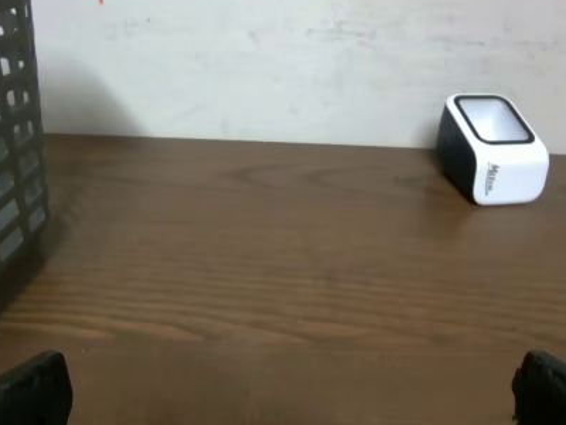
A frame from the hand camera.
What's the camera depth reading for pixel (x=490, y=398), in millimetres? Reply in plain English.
Estimated at 288 millimetres.
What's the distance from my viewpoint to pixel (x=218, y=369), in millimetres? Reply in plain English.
Roughly 300 millimetres from the viewpoint.
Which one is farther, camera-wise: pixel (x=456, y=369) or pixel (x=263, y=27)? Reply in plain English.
Farther: pixel (x=263, y=27)
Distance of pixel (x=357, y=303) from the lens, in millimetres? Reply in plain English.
It's 358 millimetres away.
